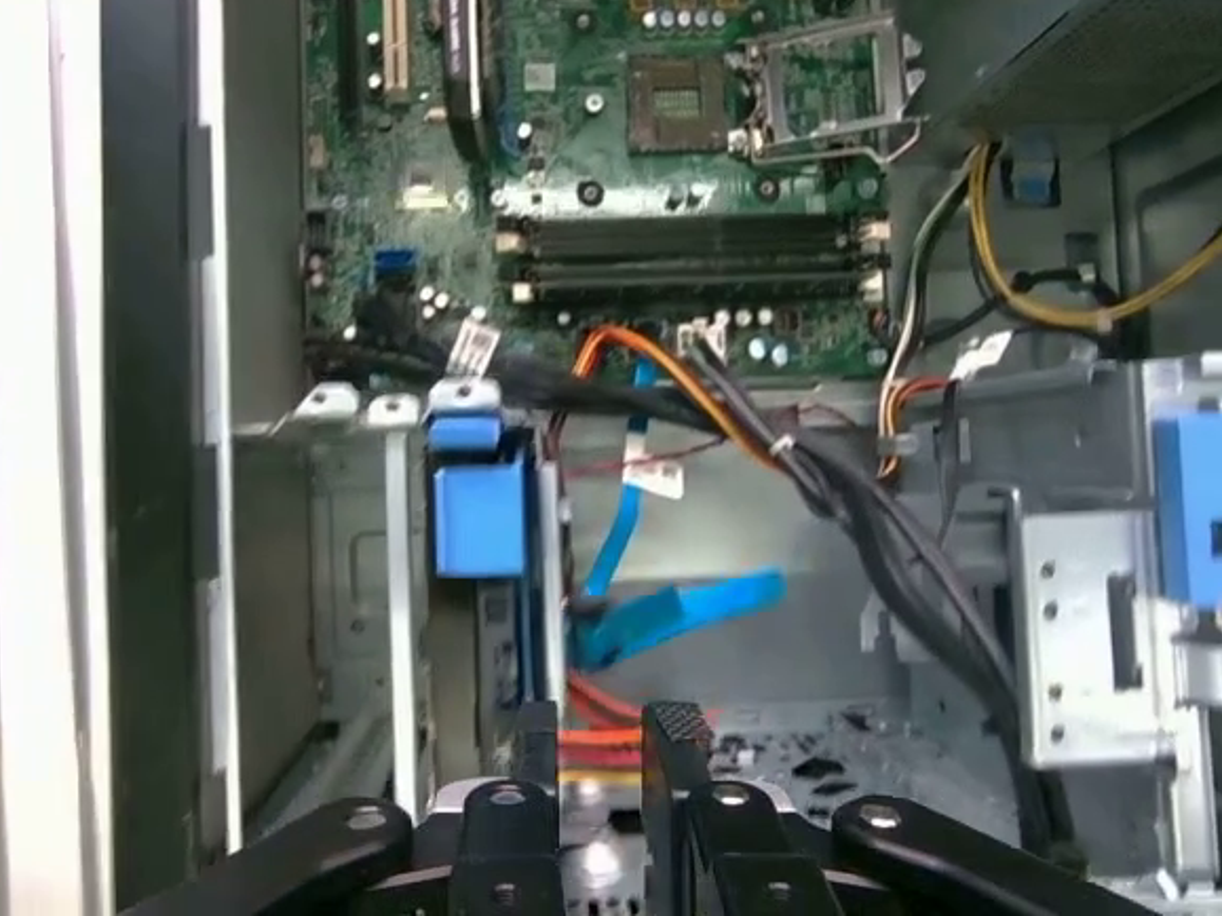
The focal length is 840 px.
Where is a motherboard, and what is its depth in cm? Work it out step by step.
Position in the image: (581, 108)
Endpoints: (307, 143), (872, 143)
Span in pixels = 872 − 307 = 565 px
Actual span ≈ 23.4 cm
Distance from the camera = focal length × actual span ÷ span in pixels = 840 × 23.4 ÷ 565 = 34.8 cm
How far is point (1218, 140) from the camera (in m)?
0.311
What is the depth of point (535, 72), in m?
0.356
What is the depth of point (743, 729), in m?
0.354
